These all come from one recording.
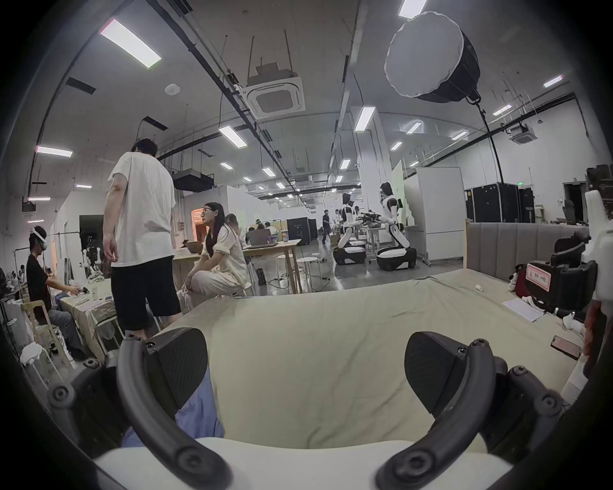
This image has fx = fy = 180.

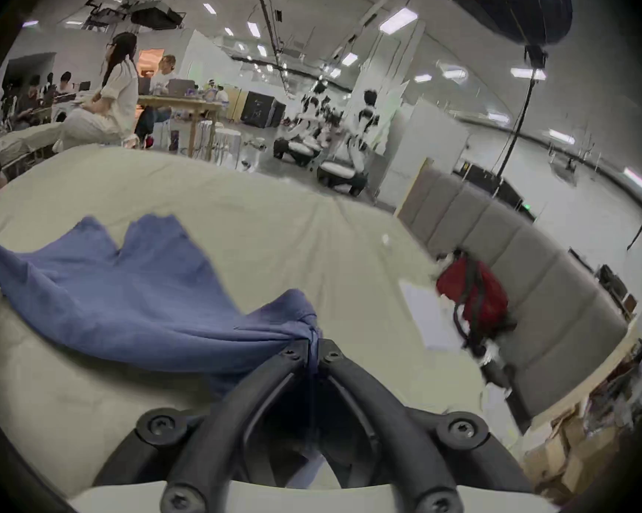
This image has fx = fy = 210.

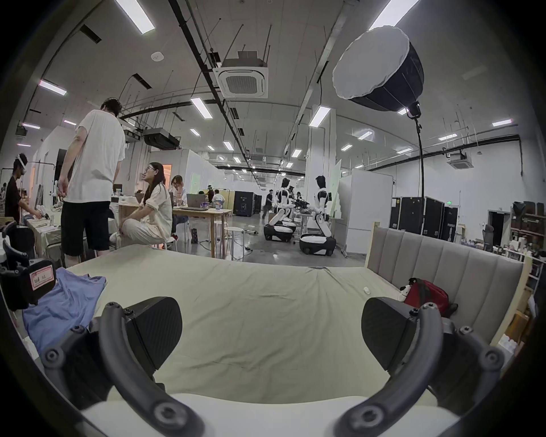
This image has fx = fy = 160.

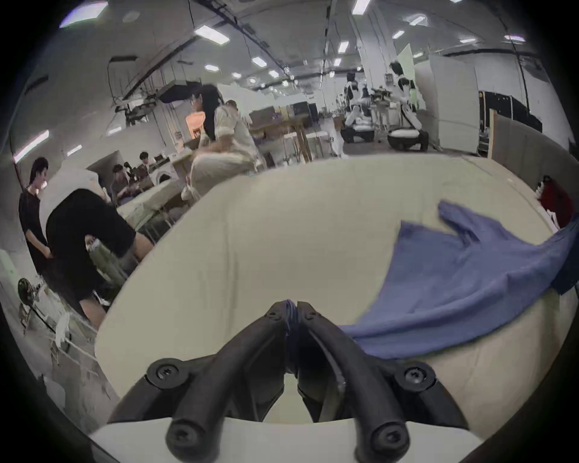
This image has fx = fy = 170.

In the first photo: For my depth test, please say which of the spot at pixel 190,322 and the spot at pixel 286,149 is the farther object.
spot at pixel 286,149
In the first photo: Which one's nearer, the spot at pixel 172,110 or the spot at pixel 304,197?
spot at pixel 172,110
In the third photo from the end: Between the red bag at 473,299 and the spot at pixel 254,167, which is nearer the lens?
red bag at 473,299
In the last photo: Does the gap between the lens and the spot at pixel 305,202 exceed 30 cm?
Yep
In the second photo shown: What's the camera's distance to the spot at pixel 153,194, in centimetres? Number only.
47
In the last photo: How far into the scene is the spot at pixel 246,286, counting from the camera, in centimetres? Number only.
33
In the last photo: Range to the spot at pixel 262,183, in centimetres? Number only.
80
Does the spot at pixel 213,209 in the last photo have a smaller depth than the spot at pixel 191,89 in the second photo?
Yep
